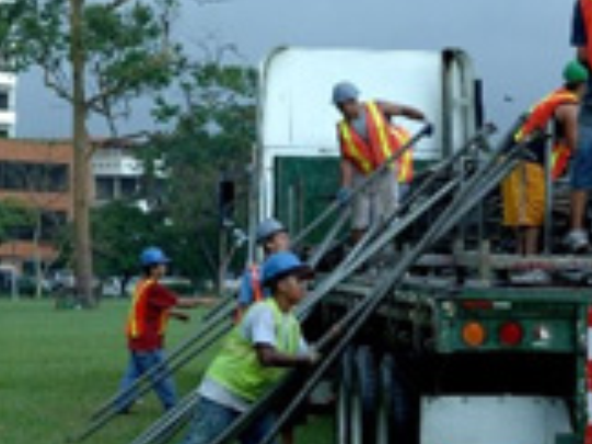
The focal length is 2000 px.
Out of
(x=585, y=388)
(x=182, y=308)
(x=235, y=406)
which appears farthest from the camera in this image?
(x=182, y=308)

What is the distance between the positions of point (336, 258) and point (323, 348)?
14.9ft

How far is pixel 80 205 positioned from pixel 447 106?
38631mm

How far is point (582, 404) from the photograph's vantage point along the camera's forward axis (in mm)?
9667

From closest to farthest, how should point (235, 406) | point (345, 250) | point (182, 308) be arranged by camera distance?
point (235, 406)
point (345, 250)
point (182, 308)

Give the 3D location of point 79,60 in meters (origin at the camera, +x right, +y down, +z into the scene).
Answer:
(-5.95, -4.43, 55.24)

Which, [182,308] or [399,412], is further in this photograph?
[182,308]

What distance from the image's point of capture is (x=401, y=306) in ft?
35.7

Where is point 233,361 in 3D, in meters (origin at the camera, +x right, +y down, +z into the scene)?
(-0.36, 0.80, 11.45)

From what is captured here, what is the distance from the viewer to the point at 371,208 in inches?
610

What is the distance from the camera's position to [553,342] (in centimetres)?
973

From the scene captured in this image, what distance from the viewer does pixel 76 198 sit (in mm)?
57322

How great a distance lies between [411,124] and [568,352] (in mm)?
10044

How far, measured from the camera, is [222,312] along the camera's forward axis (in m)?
16.1

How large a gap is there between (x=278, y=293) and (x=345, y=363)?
2.97 metres

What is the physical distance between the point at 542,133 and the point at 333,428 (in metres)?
5.00

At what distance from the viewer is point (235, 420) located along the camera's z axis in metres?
11.3

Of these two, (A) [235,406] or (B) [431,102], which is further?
(B) [431,102]

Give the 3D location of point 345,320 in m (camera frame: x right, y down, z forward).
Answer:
(0.28, 0.56, 11.21)

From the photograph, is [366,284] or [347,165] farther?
[347,165]

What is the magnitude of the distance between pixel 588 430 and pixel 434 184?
4.54 meters

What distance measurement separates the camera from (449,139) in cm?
1922

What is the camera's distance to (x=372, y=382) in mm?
12461
